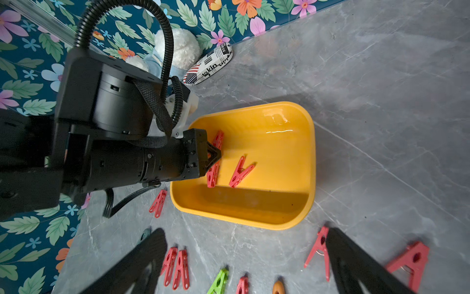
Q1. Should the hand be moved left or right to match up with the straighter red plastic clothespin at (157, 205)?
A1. left

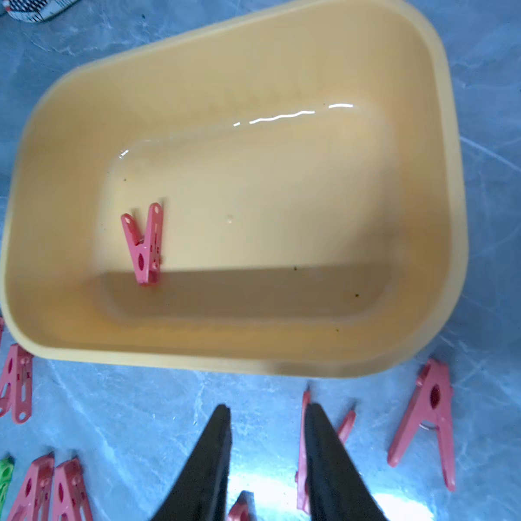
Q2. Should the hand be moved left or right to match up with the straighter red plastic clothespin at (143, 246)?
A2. left

